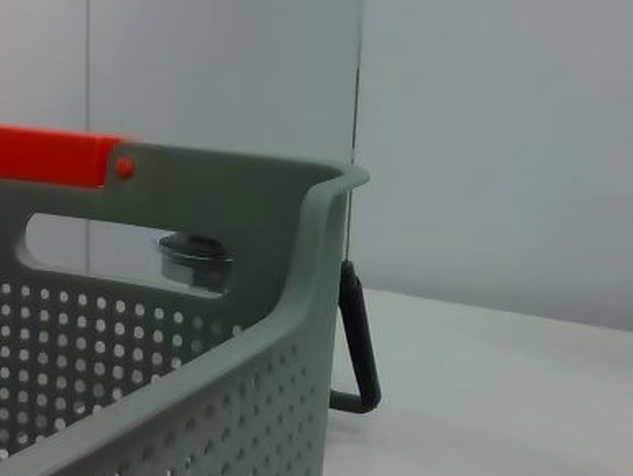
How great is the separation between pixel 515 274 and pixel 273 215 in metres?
0.573

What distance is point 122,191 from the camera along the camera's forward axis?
1.422 ft

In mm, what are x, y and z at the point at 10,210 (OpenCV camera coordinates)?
(-140, -12, 454)

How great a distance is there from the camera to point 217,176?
41.2 centimetres

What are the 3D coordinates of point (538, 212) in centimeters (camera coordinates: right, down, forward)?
(20.2, -2.3, 91.7)

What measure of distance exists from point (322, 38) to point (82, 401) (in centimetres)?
50.9

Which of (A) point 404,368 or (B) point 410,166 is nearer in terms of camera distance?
(A) point 404,368

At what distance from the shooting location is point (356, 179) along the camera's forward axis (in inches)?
13.60

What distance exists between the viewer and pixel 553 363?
767mm

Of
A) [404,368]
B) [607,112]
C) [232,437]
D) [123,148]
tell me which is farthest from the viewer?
[607,112]

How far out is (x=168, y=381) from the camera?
0.243m

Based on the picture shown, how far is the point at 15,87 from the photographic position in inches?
21.81

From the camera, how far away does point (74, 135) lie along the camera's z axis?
1.447 ft

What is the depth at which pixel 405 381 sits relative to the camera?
709 millimetres

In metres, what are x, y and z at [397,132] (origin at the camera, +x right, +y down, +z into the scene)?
(0.077, -0.101, 0.949)

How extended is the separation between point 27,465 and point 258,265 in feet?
0.711

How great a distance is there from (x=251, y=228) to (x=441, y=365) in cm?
37.7

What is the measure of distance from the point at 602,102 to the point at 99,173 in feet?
1.868

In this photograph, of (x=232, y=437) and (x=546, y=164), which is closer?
(x=232, y=437)

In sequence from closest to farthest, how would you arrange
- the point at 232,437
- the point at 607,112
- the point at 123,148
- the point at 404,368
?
the point at 232,437
the point at 123,148
the point at 404,368
the point at 607,112

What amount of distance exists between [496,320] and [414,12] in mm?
292

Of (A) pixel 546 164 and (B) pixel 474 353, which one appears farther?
(A) pixel 546 164

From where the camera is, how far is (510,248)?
932 mm
